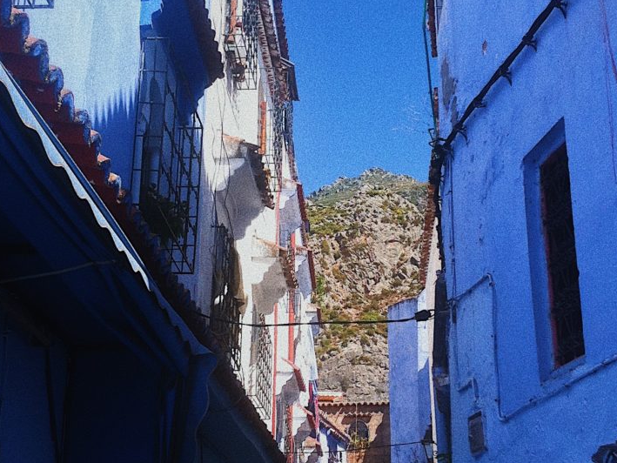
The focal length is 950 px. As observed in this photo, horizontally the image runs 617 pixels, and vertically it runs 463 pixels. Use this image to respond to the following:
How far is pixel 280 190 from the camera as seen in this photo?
17.3m

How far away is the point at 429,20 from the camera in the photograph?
13.8 m

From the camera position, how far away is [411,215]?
225ft

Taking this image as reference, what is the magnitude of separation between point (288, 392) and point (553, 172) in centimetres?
1284

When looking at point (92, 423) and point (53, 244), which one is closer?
point (53, 244)

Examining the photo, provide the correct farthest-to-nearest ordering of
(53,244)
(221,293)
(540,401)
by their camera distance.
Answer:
(221,293) → (540,401) → (53,244)

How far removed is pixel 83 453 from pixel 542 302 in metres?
3.80

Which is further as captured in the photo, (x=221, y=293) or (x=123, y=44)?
(x=221, y=293)

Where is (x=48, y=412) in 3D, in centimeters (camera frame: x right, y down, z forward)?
(-152, 106, 560)

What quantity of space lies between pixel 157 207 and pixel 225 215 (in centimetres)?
452

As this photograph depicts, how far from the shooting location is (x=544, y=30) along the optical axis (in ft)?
25.3

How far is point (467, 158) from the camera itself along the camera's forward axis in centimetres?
988

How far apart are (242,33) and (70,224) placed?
942 cm

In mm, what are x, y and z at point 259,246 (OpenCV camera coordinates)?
(-790, 247, 15405)

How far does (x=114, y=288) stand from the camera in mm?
4794

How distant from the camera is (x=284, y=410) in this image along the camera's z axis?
20.0 m

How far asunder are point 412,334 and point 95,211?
70.9ft

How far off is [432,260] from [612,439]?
45.2ft

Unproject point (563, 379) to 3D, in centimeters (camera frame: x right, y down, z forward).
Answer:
(188, 109, 690)

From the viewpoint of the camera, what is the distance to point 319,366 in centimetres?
5321

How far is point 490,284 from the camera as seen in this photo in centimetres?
874

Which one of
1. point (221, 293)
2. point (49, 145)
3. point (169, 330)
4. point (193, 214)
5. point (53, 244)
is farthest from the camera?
point (221, 293)
